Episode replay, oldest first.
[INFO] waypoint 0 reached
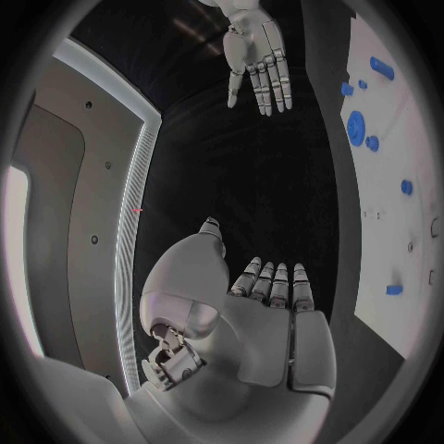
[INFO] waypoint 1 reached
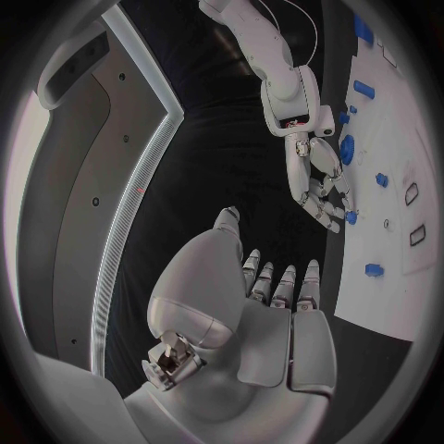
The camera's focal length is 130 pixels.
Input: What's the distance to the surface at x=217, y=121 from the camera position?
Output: 45.6 inches.
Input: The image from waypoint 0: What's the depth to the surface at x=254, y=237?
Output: 24.5 inches.
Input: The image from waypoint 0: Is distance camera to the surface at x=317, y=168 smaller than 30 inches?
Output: Yes.
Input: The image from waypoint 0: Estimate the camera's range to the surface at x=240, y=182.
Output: 27.6 inches.
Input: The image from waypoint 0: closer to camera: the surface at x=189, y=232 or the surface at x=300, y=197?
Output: The surface at x=300, y=197.
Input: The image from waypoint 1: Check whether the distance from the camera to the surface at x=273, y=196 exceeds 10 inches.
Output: Yes.
